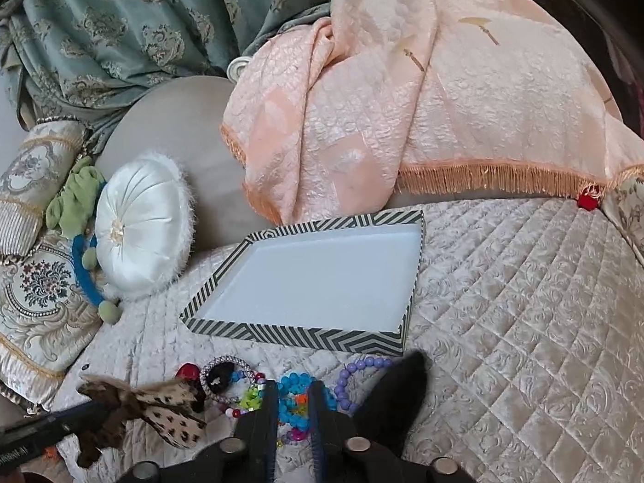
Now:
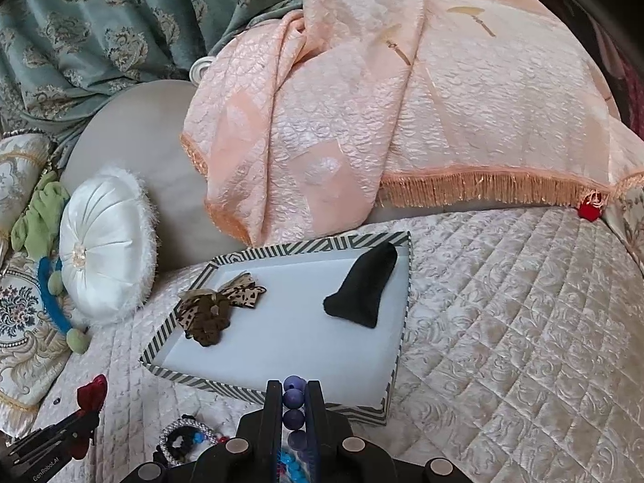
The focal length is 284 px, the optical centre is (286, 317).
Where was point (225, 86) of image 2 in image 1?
[262, 84]
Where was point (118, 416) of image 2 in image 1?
[153, 370]
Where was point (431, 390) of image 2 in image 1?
[440, 330]
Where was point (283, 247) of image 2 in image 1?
[313, 224]
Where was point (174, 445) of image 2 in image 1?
[213, 382]
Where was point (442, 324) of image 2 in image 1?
[449, 282]
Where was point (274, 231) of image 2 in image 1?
[304, 213]
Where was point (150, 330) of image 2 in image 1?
[186, 298]
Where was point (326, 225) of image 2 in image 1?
[351, 208]
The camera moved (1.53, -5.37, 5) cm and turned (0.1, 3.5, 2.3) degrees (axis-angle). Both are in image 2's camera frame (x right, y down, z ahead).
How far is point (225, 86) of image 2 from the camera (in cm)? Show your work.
In image 1: (262, 84)
Lens distortion: too large to triangulate
Depth by eye ≈ 35.9 cm
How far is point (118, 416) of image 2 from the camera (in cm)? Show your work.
In image 1: (153, 370)
Lens distortion: too large to triangulate
Depth by eye ≈ 35.4 cm
